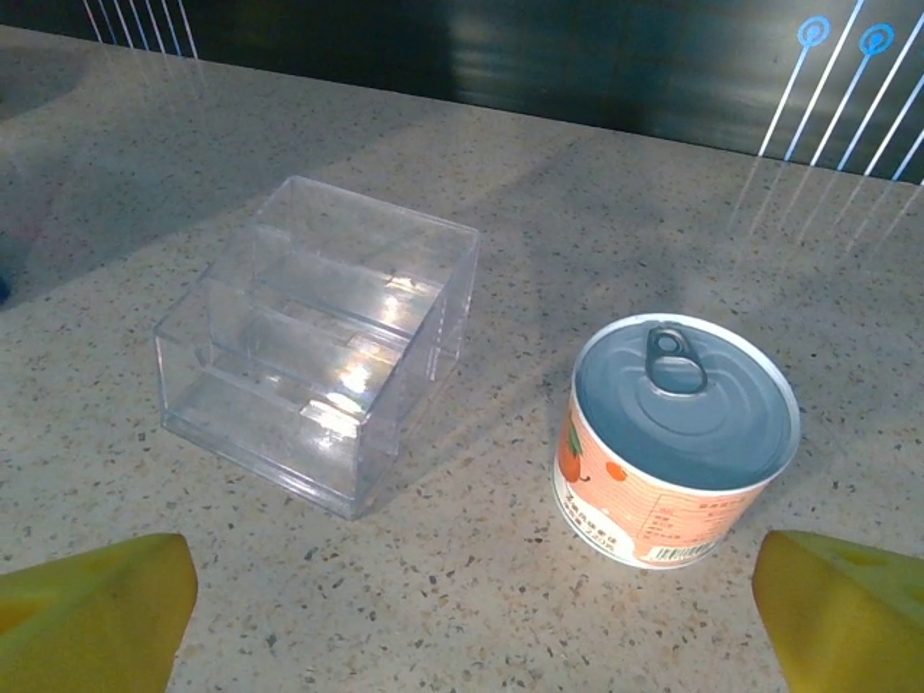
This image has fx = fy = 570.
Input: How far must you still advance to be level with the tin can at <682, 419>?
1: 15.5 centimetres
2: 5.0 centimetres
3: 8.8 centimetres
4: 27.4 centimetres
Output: 3
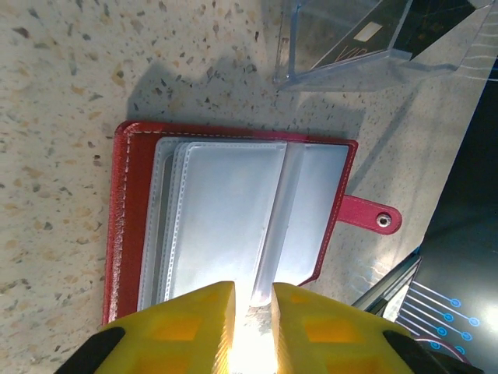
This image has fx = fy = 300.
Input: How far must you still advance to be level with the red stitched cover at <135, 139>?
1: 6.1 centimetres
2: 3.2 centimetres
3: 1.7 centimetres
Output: 3
